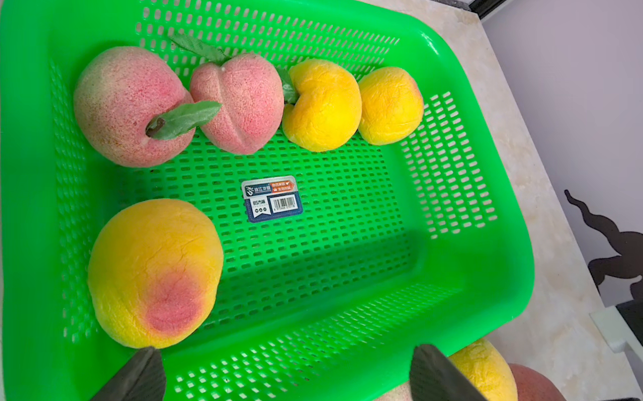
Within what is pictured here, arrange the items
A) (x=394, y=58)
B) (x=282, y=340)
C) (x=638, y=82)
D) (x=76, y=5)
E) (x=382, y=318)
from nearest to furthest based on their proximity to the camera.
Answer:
(x=76, y=5) < (x=282, y=340) < (x=382, y=318) < (x=394, y=58) < (x=638, y=82)

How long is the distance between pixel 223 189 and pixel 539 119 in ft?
2.16

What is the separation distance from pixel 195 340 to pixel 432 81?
31.0 centimetres

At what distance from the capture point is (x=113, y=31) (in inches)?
7.71

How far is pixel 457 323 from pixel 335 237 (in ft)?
0.39

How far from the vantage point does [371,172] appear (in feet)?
1.23

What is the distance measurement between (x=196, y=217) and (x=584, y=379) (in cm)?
55.6

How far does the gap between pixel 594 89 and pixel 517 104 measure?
0.12 m

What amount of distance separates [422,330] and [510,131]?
0.46 m

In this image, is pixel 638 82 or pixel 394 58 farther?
pixel 638 82

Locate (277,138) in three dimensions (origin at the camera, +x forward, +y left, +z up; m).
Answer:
(0.314, 0.042, 0.055)

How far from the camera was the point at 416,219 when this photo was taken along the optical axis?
38.4cm

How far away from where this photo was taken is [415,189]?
38.3cm

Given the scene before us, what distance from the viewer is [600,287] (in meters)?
0.67

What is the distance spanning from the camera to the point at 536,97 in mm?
689

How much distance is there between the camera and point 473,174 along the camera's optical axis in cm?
34.1

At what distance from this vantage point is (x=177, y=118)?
0.647 ft

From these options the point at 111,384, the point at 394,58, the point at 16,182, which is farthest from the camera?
the point at 394,58

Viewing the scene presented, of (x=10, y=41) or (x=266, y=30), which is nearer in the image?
(x=10, y=41)

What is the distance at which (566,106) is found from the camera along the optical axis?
0.66m

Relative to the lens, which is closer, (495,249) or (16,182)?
(16,182)

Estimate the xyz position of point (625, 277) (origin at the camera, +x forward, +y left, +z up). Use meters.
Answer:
(0.638, -0.499, -0.117)

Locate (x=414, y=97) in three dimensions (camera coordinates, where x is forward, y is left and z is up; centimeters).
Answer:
(32.8, -8.6, 9.2)
